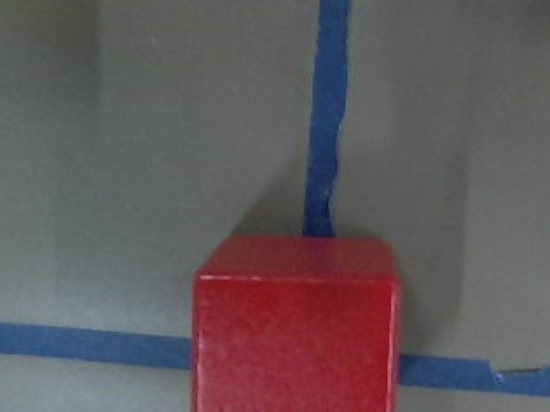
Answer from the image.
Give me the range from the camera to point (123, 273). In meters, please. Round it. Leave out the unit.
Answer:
0.25
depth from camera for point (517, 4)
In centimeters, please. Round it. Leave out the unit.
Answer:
22
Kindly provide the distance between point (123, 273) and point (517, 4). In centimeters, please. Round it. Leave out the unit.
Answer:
14
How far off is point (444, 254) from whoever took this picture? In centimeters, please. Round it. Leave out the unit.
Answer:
24
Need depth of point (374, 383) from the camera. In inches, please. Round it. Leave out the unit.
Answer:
8
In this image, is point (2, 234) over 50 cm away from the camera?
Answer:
no
